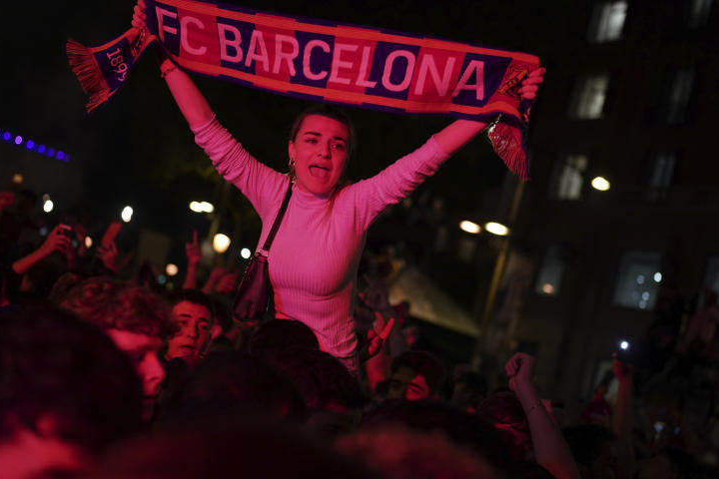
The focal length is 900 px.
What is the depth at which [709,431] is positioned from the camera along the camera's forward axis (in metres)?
12.7

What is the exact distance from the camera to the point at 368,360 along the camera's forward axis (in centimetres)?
566

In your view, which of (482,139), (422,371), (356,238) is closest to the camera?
(356,238)

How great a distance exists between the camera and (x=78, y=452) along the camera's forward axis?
140 centimetres

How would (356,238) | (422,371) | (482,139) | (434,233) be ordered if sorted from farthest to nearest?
(434,233) > (482,139) > (422,371) > (356,238)

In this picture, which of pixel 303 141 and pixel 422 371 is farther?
pixel 422 371

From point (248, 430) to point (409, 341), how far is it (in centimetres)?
807

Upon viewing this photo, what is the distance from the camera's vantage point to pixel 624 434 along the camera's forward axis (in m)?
5.46

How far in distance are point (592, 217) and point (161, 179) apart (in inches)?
589

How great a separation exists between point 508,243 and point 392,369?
13179 mm

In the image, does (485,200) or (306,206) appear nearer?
(306,206)

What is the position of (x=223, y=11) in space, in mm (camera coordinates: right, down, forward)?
(-677, -1133, 4460)

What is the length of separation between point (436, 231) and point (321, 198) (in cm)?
3641

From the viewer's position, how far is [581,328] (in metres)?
30.4

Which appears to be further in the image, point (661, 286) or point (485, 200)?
point (485, 200)

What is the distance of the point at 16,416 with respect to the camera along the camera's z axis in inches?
54.2

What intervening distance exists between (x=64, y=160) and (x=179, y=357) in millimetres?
23857

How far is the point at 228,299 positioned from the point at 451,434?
6.70 meters

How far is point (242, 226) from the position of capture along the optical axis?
28916mm

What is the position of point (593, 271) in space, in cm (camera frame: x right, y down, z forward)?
(798, 110, 3091)

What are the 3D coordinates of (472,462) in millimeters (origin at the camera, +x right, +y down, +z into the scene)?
(155, 305, 1246)

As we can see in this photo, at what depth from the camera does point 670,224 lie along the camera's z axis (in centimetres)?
2913

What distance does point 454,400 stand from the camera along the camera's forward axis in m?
6.68
